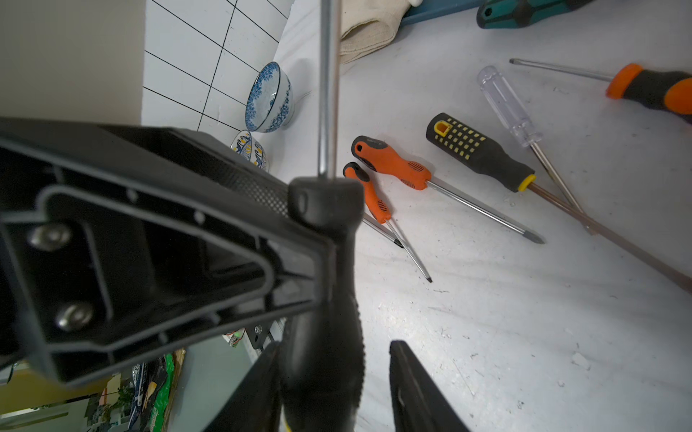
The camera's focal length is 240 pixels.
> How far do the fingertips need to slide left or right to match up with the reddish screwdriver at 383,209? Report lengths in cm.
right by 5.0
